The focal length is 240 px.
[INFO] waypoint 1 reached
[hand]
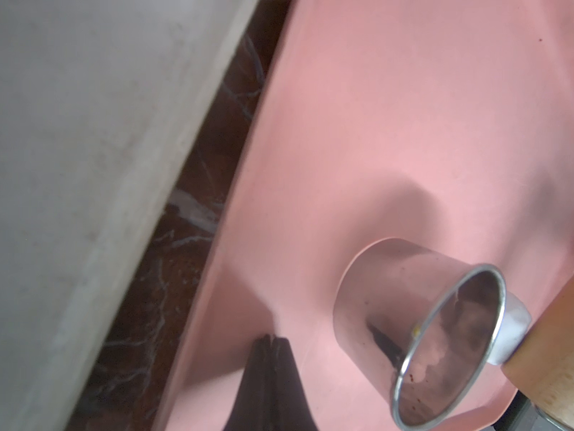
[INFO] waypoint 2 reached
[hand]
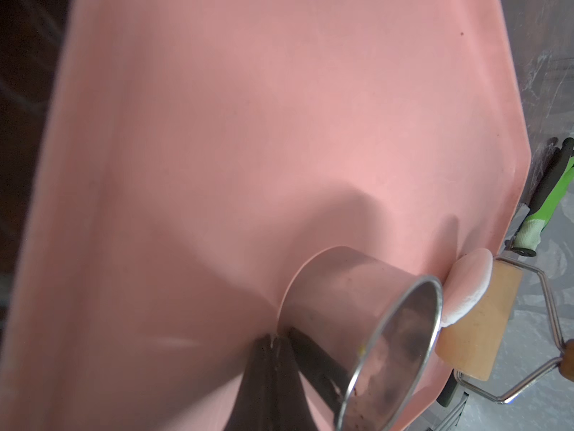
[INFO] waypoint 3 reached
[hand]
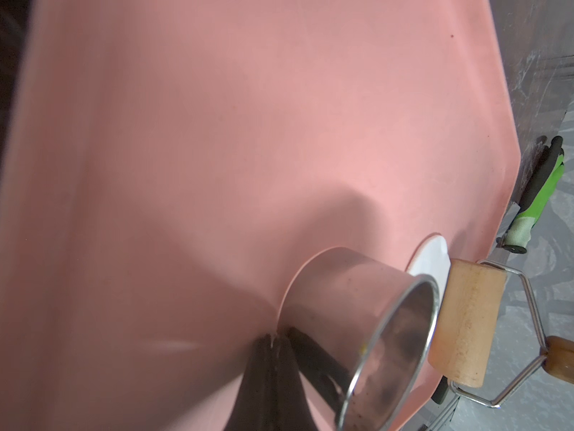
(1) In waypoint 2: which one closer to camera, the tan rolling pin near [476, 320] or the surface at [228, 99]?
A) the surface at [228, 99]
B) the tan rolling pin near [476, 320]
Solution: A) the surface at [228, 99]
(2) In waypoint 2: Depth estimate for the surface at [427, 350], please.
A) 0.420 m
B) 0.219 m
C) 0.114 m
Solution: C) 0.114 m
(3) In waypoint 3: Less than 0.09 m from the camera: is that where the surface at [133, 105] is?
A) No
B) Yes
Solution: B) Yes
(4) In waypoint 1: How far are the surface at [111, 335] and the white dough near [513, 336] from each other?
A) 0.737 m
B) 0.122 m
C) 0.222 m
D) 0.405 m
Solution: C) 0.222 m
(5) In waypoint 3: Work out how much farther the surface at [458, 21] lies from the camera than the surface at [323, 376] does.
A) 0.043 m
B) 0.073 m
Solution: A) 0.043 m
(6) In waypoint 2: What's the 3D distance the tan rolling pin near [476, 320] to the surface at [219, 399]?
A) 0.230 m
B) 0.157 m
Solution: A) 0.230 m
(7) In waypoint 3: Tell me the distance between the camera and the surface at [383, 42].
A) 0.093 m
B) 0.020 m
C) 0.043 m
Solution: A) 0.093 m
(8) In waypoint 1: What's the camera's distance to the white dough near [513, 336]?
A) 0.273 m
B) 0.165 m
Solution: B) 0.165 m
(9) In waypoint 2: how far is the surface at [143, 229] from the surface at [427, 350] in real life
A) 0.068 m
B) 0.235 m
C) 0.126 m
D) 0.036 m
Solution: C) 0.126 m
